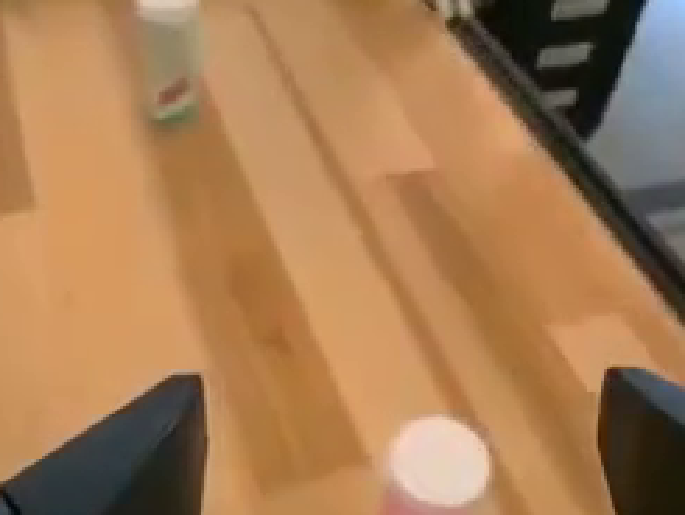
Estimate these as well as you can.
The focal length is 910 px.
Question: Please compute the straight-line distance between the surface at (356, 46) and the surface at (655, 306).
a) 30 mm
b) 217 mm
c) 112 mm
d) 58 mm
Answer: b) 217 mm

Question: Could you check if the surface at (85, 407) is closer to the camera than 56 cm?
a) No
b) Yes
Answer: b) Yes

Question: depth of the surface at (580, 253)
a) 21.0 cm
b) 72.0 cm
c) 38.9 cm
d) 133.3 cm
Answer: c) 38.9 cm

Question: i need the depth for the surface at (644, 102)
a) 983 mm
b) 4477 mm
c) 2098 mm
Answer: c) 2098 mm

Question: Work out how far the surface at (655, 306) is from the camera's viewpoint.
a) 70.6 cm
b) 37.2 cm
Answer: b) 37.2 cm

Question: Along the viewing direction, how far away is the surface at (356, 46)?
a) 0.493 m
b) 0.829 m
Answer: a) 0.493 m

